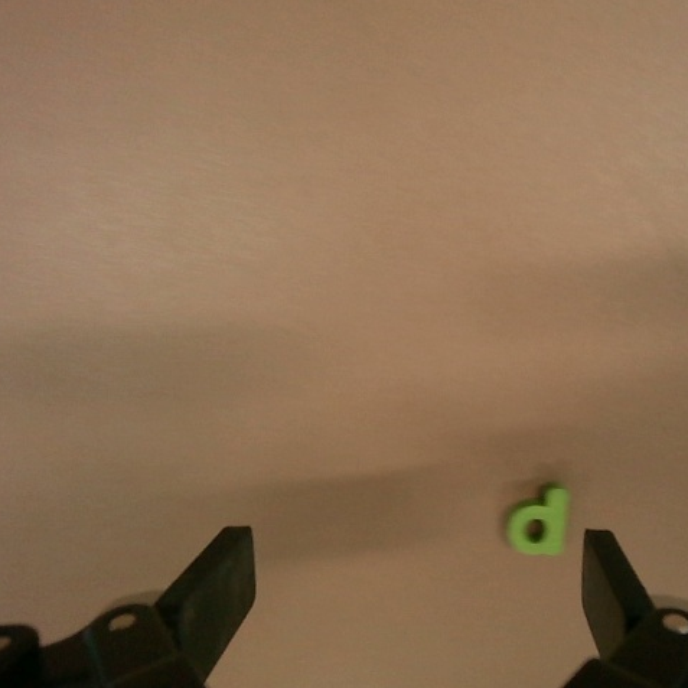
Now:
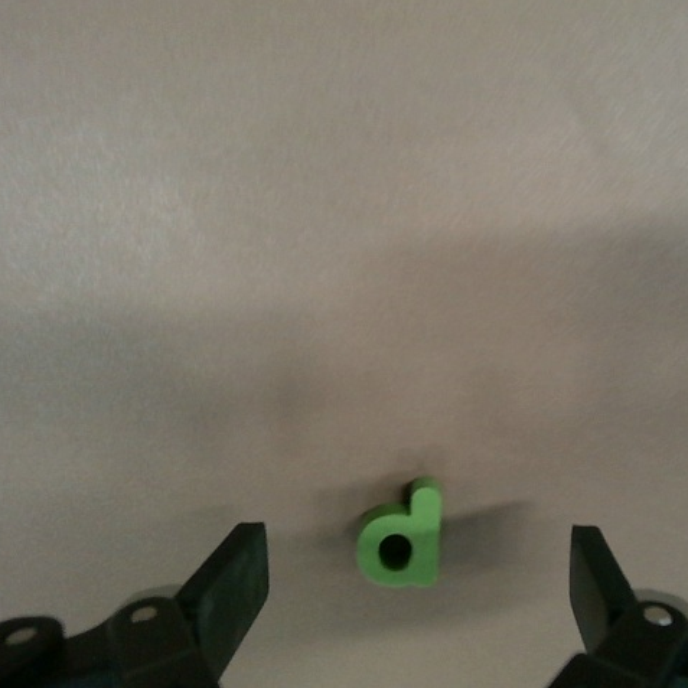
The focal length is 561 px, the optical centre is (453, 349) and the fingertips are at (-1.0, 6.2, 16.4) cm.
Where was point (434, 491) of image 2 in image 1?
[563, 490]
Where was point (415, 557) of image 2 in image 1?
[548, 535]
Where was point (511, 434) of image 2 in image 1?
[613, 454]
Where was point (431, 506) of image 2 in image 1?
[561, 501]
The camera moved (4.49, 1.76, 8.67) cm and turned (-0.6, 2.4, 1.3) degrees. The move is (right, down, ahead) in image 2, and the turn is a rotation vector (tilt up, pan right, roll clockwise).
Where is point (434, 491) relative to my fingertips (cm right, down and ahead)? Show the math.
Match in image 1: (563, 490)
Lens distortion: small
Corrected for the turn = (563, 490) rotated by (0.6, -2.4, -1.3) degrees = (542, 481)
Shift in x = 542 - 434 = 108 px
Pixels from centre = 542 - 453 = 89 px
Depth = (focal length * move right - pixels from centre * move ahead) / shift = (561 * 4.49 - 89 * 8.67) / 108 = (2518.89 - 771.63) / 108 = 1747.26 / 108 = 16.2 cm
Right of the camera = (x - centre x) * depth / focal length = (434 - 453) * 16.2 / 561 = -0.5 cm
Down from the camera = (y - centre y) * depth / focal length = (491 - 349) * 16.2 / 561 = 4.1 cm
From the fingertips = (right, down, depth) - fingertips = (-0.5, 4.1, 16.2) - (-1.0, 6.2, 16.4) = (0.5, -2.1, -0.2) cm
Is that point where the fingertips would close? no
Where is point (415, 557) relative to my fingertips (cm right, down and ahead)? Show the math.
Match in image 1: (548, 535)
Lens distortion: small
Corrected for the turn = (548, 535) rotated by (0.6, -2.4, -1.3) degrees = (528, 525)
Shift in x = 528 - 415 = 113 px
Pixels from centre = 528 - 453 = 75 px
Depth = (focal length * move right - pixels from centre * move ahead) / shift = (561 * 4.49 - 75 * 8.67) / 113 = (2518.89 - 650.25) / 113 = 1868.64 / 113 = 16.5 cm
Right of the camera = (x - centre x) * depth / focal length = (415 - 453) * 16.5 / 561 = -1.1 cm
Down from the camera = (y - centre y) * depth / focal length = (557 - 349) * 16.5 / 561 = 6.1 cm
From the fingertips = (right, down, depth) - fingertips = (-1.1, 6.1, 16.5) - (-1.0, 6.2, 16.4) = (-0.1, -0.1, 0.1) cm
Is that point where the fingertips would close? yes
